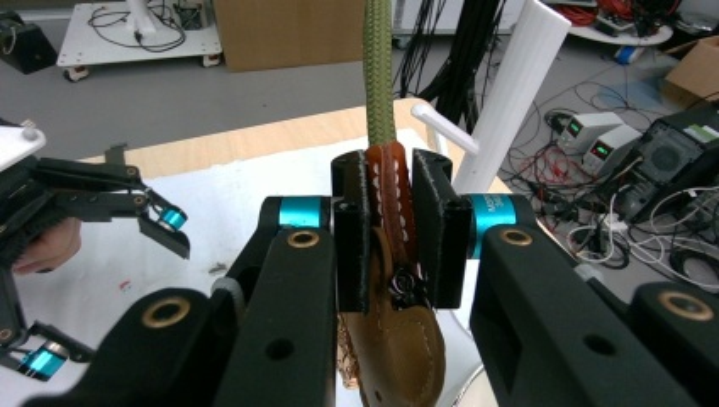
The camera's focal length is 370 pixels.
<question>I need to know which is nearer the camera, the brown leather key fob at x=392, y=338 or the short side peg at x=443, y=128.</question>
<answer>brown leather key fob</answer>
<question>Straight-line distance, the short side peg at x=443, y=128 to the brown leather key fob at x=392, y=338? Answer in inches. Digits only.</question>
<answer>5.0</answer>
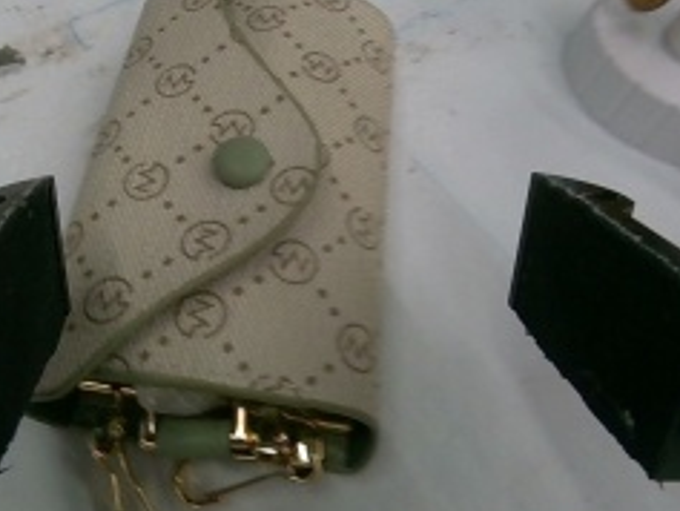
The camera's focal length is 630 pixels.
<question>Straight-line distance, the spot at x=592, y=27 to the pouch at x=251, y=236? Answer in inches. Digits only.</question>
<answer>4.7</answer>
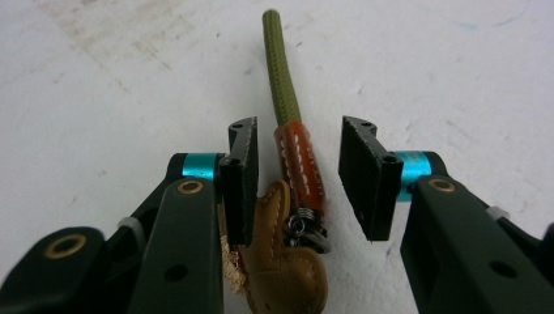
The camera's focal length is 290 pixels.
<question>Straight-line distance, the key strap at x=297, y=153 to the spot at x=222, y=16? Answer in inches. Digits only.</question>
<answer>4.3</answer>
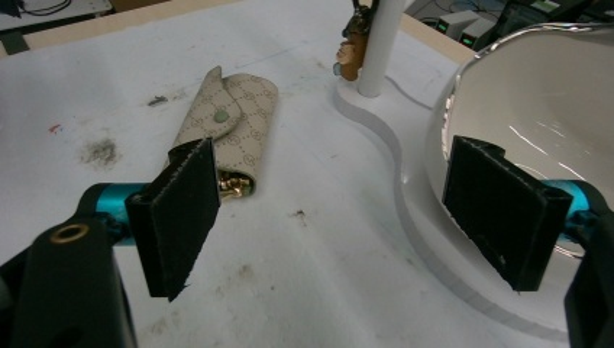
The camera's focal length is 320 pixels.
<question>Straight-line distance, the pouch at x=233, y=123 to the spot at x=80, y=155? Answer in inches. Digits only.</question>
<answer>4.9</answer>
